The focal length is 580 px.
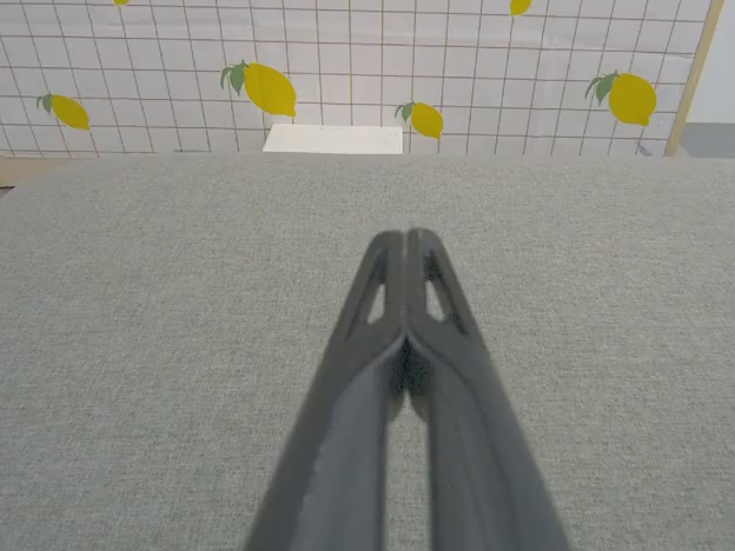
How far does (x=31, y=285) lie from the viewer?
334 millimetres

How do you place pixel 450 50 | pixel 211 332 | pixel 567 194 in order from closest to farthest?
pixel 211 332, pixel 567 194, pixel 450 50

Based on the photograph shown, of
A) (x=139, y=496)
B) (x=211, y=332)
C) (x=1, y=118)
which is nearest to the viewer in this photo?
(x=139, y=496)

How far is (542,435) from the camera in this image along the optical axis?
0.245 m

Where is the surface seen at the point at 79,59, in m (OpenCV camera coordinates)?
(-0.463, -0.347, 0.891)

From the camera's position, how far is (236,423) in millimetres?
254

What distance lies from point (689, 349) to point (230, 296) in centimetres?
23.4

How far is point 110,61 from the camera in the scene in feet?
2.933

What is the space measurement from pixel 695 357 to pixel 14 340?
1.106 ft

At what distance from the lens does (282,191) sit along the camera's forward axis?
1.310 ft

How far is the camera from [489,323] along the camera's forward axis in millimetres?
293

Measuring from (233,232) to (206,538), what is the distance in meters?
0.189

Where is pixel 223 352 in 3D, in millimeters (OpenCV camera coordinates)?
(-70, 36, 285)

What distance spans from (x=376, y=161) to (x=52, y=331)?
9.61 inches

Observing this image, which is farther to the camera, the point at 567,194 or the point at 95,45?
the point at 95,45

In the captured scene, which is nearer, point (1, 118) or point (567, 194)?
point (567, 194)

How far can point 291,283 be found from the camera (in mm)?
320

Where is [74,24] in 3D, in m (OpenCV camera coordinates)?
(-0.455, -0.390, 0.853)

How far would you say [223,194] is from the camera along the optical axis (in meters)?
0.400

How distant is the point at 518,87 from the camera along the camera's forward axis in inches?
35.25

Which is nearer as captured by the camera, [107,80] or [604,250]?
[604,250]

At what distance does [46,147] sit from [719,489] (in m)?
1.099

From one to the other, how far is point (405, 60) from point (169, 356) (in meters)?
0.717
